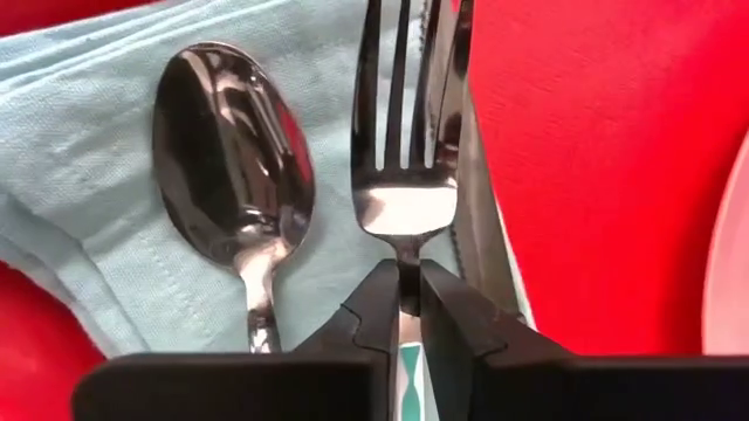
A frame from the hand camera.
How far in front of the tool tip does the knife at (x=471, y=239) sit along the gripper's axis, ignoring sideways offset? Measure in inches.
About 0.7 inches.

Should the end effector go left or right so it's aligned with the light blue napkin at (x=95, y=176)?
The light blue napkin at (x=95, y=176)? left.

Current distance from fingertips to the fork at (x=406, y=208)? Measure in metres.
The fingertips are 0.022 metres from the fork at (x=406, y=208).

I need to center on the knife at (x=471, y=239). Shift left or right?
Should be right.

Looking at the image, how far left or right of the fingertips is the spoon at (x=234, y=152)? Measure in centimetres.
Probably 4.8 centimetres left.

